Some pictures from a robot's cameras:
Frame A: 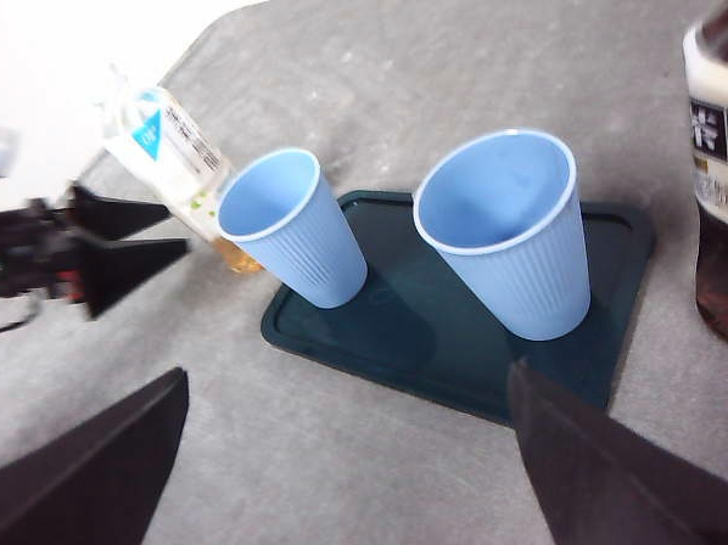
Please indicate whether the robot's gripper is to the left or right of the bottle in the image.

Right

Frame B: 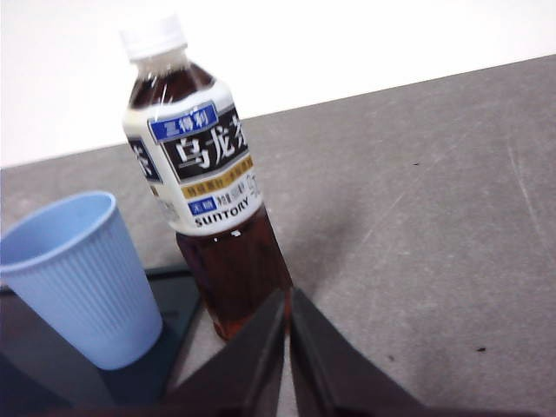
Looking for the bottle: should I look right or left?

Left

